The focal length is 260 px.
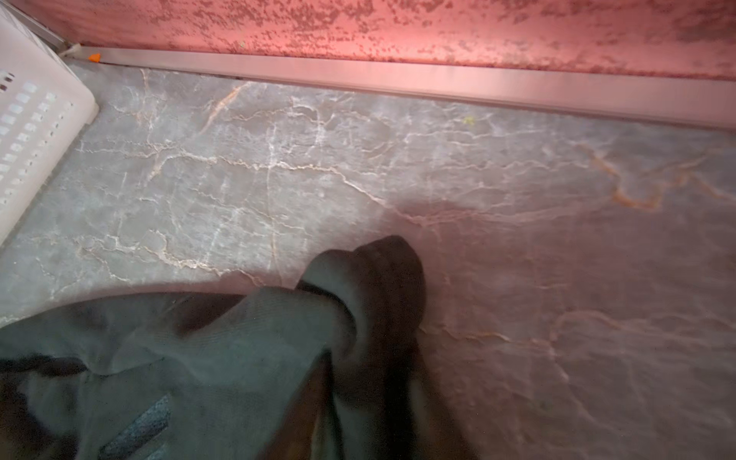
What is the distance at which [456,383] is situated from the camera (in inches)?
4.11

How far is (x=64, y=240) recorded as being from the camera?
0.235 metres

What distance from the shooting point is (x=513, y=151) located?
120mm

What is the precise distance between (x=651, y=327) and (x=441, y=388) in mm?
76

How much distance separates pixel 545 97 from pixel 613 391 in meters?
0.115

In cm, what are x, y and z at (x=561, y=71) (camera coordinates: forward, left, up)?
(13.3, -10.3, 7.4)

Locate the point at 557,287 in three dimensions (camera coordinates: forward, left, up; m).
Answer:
(0.101, -0.077, -0.024)

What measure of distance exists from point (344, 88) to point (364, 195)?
0.242ft

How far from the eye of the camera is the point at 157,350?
0.469ft

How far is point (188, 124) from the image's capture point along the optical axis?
214mm

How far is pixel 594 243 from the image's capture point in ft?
0.331

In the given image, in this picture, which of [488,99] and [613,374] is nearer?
[613,374]

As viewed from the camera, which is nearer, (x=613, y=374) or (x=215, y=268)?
(x=613, y=374)

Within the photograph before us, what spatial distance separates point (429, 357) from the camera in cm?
11.0

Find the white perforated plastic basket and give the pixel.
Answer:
(35,131)

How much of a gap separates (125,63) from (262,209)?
32.7cm

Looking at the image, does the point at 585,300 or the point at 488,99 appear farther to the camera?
the point at 488,99

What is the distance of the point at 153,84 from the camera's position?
25.0 centimetres
